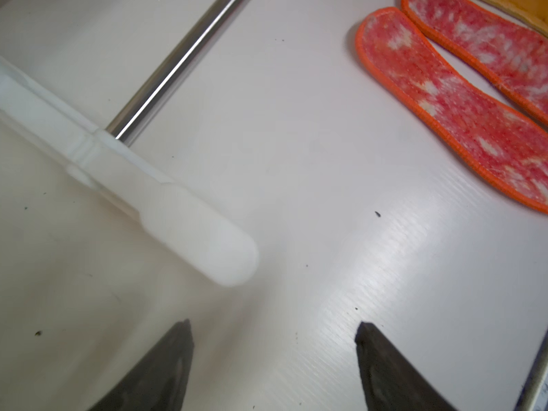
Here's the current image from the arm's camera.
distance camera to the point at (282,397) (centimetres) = 15
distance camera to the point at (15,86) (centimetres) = 14
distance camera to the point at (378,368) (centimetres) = 8
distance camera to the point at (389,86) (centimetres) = 20
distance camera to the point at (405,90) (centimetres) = 20
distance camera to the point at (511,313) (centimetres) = 18
